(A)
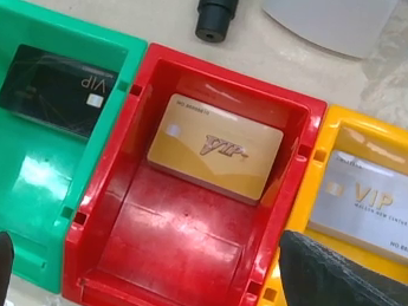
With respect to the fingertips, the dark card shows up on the left side of the frame.
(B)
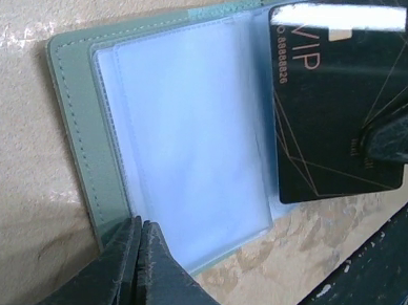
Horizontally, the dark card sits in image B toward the right.
